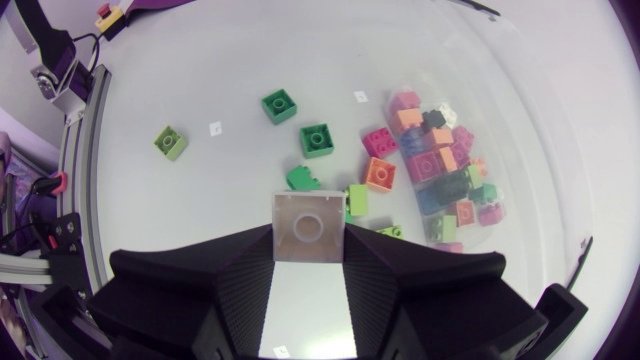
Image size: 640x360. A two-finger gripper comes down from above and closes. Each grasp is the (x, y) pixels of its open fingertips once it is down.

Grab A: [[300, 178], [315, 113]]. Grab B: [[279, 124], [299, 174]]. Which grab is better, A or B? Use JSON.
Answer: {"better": "A", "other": "misses"}

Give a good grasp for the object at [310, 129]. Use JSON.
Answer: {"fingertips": [[292, 149], [337, 140]]}

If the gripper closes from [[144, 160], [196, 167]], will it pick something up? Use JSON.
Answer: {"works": false, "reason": "slips"}

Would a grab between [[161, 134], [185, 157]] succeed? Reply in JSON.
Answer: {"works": true}

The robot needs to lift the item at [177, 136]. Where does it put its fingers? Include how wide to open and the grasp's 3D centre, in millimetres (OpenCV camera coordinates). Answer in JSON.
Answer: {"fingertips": [[149, 144], [201, 149]], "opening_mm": 84, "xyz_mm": [-174, -28, 250]}

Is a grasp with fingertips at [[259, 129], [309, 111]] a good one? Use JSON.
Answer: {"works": true}

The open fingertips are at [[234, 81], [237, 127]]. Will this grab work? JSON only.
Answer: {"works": false, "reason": "misses"}

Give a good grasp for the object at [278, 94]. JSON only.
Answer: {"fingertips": [[260, 121], [297, 100]]}

